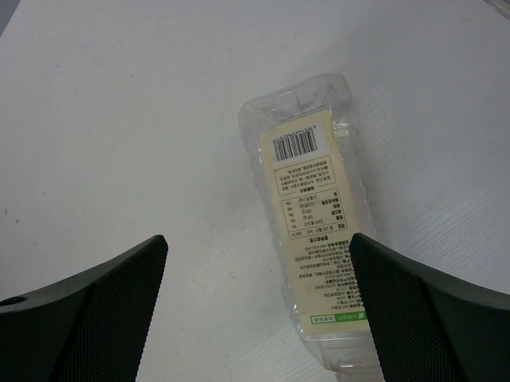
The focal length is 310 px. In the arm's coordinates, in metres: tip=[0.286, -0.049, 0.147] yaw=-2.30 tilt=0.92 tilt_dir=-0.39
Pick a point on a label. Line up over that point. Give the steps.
Label: pixel (307, 178)
Going straight down, the gripper lands at: (294, 221)
Gap right in the picture ~ 0.008 m
Gap up in the picture ~ 0.027 m
Picture right, in the arm's axes = (cos(yaw), sin(yaw)) = (cos(-2.30), sin(-2.30)) = (-0.666, -0.746)
Picture up, in the arm's axes = (-sin(yaw), cos(yaw)) = (0.746, -0.666)
Move = gap right * picture right + gap up * picture up = 0.008 * (-0.666, -0.746) + 0.027 * (0.746, -0.666) = (0.015, -0.024) m
Target = tip + move = (0.286, -0.049) + (0.015, -0.024) = (0.301, -0.073) m
Length of the move = sqrt(0.015**2 + (-0.024)**2) = 0.028 m
Lined up already (within 0.02 m)? 0.028 >= 0.02, so no
